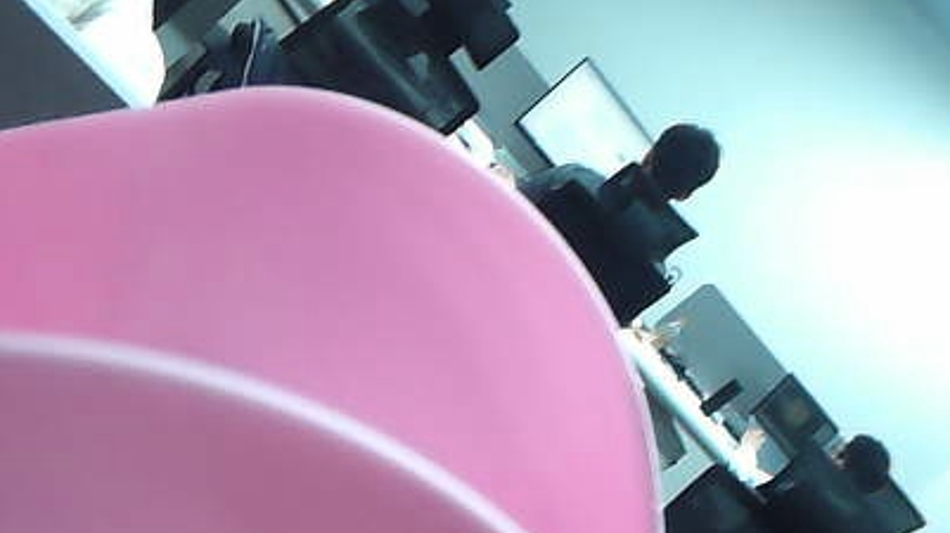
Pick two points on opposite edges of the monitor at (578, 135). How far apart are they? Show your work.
Physical size ≈ 32.0 cm
Edges: (549, 160), (622, 100)
Size in the image = √((622 - 549)² + (160 - 100)²) = 94 px
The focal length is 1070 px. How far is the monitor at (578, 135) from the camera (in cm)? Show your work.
Distance = focal length · physical size / size in the image = 1070 · 32.0 / 94 = 364.3 cm
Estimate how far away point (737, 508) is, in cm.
207.4
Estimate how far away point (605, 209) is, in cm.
296.9
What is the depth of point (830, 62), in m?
3.91
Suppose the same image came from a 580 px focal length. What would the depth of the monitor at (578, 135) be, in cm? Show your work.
Distance = focal length · physical size / size in the image = 580 · 32.0 / 94 = 197.4 cm
